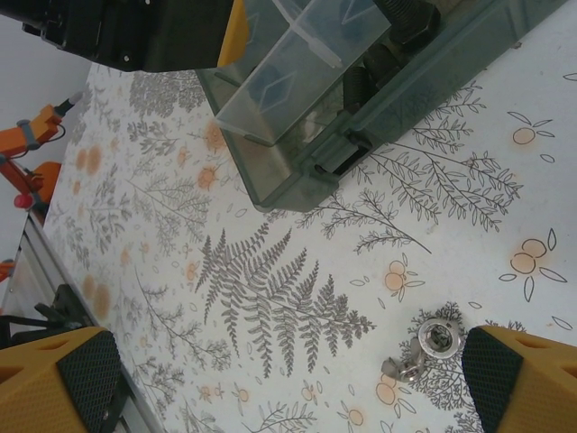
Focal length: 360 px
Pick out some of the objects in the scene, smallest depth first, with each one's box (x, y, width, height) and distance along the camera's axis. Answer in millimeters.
silver metal ring: [417, 318, 44, 41]; 174 mm
black bolt: [373, 0, 68, 51]; 183 mm
black bolt: [363, 43, 38, 46]; 191 mm
clear plastic container: [216, 0, 173, 145]; 197 mm
black bolt: [343, 67, 33, 48]; 198 mm
green plastic toolbox: [198, 0, 367, 212]; 250 mm

